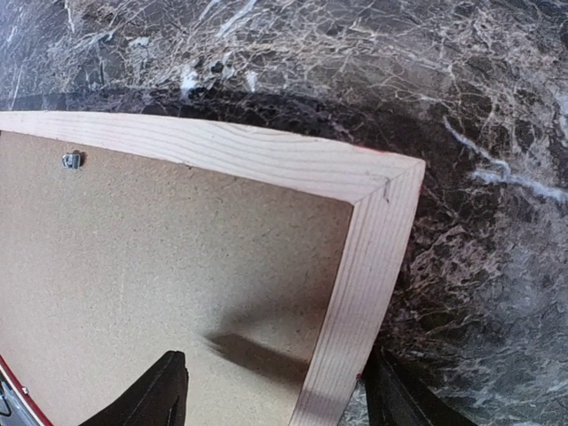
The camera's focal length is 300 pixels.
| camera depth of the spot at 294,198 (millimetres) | 92 |
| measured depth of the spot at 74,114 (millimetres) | 118 |
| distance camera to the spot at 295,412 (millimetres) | 89 |
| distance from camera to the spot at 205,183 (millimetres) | 103 |
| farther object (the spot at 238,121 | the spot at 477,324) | spot at 238,121 |
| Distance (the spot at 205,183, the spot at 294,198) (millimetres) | 32 |
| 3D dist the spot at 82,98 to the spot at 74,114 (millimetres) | 44 |
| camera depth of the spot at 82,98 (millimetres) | 149 |
